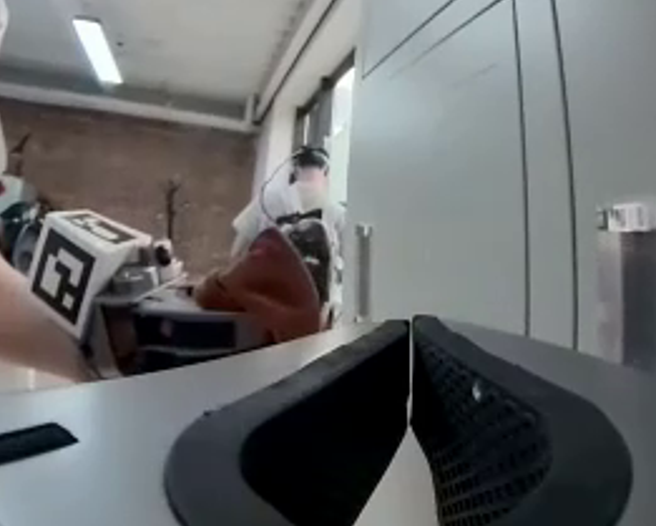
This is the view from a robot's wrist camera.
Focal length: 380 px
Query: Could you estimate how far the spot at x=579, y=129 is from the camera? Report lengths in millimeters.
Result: 152 mm
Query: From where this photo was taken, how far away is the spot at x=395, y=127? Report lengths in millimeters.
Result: 335 mm
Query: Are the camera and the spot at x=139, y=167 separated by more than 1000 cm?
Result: No
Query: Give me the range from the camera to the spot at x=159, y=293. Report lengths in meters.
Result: 0.291 m
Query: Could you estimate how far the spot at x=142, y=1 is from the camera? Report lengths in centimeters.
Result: 249.7 cm
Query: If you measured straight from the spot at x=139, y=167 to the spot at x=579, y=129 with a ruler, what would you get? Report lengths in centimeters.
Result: 557.6 cm
